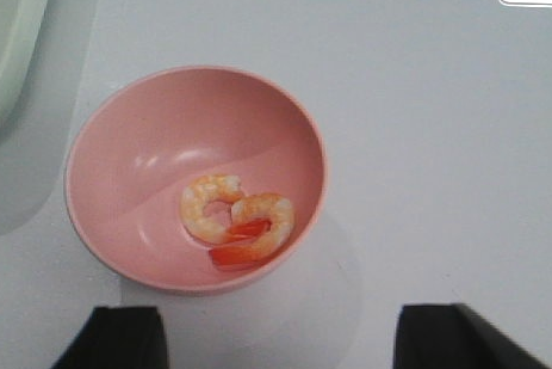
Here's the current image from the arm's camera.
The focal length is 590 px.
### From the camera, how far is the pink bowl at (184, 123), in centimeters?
Approximately 35.1 centimeters.

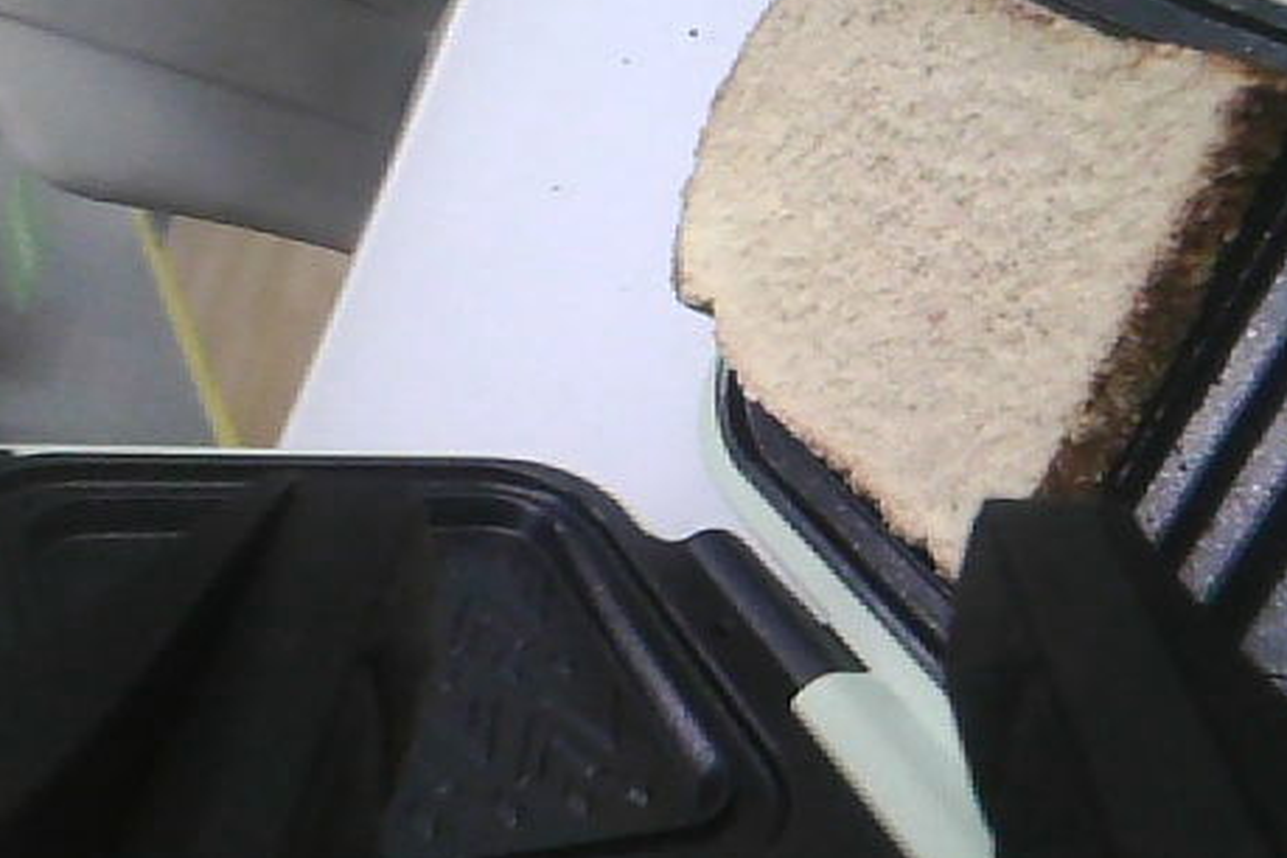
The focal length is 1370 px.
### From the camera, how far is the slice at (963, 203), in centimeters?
Approximately 27.8 centimeters.

